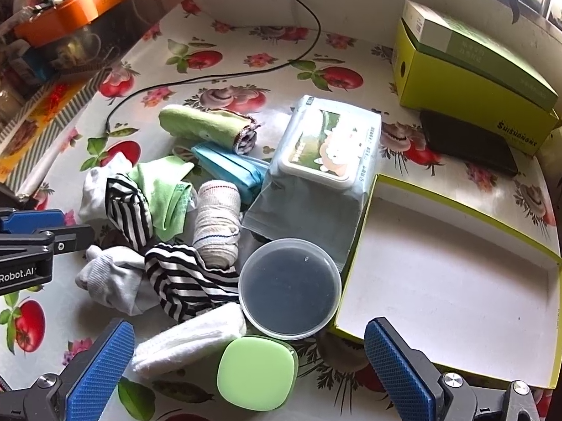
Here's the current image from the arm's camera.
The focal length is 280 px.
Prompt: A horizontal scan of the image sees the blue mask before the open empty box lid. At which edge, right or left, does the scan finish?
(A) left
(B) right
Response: (B) right

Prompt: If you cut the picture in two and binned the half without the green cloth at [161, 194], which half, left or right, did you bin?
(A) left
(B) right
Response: (B) right

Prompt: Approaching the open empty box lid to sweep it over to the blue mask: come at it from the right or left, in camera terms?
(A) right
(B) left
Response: (A) right

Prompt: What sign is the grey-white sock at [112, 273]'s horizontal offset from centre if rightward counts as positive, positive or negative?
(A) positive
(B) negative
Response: (B) negative

